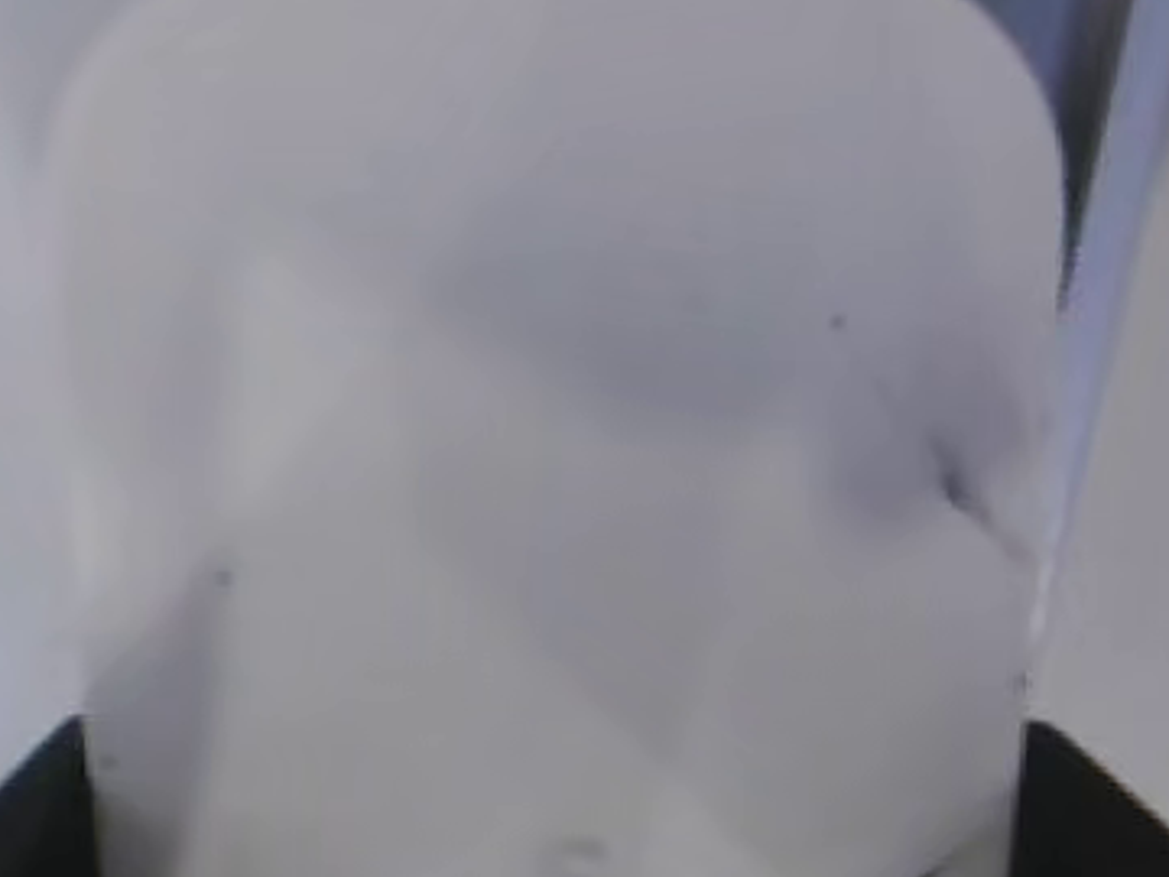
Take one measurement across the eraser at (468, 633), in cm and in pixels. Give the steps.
Real span ≈ 5.8 cm
Endpoints: (105, 633), (1024, 633)
Span in pixels = 1024 - 105 = 919 px
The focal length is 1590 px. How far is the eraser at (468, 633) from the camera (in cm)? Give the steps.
Depth = focal length · real span / span in pixels = 1590 · 5.8 / 919 = 10.0 cm
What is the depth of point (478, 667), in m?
0.101
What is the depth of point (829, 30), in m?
0.092
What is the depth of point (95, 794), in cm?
10.4
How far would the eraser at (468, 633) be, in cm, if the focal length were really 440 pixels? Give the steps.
Depth = focal length · real span / span in pixels = 440 · 5.8 / 919 = 2.8 cm
